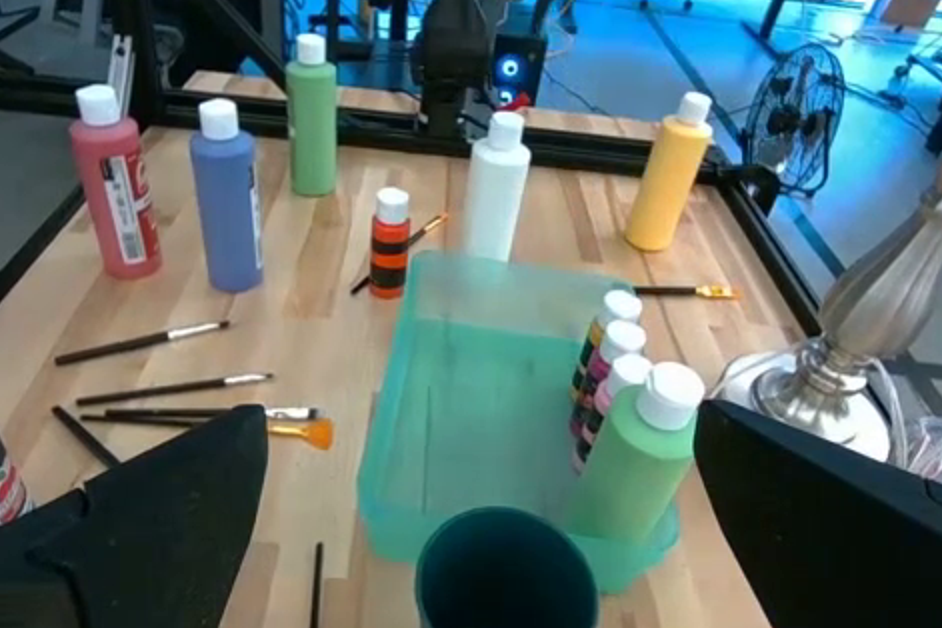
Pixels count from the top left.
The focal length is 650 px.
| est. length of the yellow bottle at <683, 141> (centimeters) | 16.6 |
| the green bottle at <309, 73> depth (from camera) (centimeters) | 62.6 |
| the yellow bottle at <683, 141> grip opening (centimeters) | 4.8 |
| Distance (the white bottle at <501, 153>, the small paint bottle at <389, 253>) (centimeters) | 12.7 |
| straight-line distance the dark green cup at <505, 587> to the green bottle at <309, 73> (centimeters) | 50.3 |
